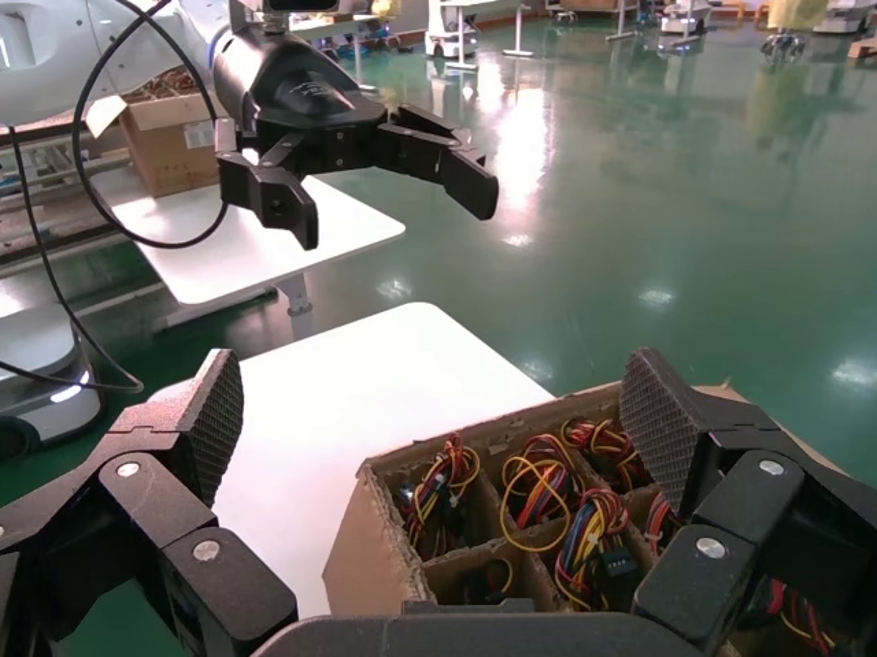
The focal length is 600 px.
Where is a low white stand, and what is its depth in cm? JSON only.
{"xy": [392, 379], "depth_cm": 99.3}
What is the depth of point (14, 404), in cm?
168.1
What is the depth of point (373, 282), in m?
2.484
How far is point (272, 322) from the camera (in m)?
2.329
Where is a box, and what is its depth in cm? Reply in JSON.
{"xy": [166, 123], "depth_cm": 172.1}
